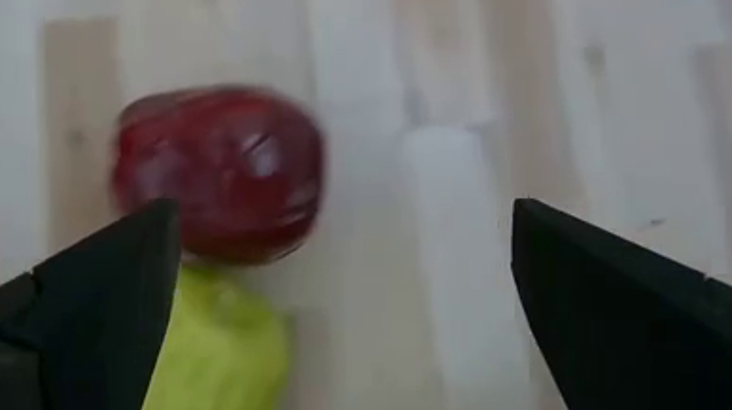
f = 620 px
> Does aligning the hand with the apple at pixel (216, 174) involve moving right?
nope
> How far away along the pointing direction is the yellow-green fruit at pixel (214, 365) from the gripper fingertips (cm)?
8.0 cm in the pointing direction.
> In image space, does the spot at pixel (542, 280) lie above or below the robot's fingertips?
In the photo, the spot at pixel (542, 280) is below the robot's fingertips.
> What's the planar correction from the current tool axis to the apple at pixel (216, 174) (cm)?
The alignment correction needed for the apple at pixel (216, 174) in the tool frame is 3.8 cm to the left and 4.5 cm down.
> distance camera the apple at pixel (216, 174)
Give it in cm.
23.1 cm, roughly.
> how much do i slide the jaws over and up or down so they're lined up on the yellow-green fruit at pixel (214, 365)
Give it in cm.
Just 3.8 cm to the left and 10.6 cm down.
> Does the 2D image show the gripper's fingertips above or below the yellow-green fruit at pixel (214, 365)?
The gripper's fingertips appear above the yellow-green fruit at pixel (214, 365) in the 2D image.
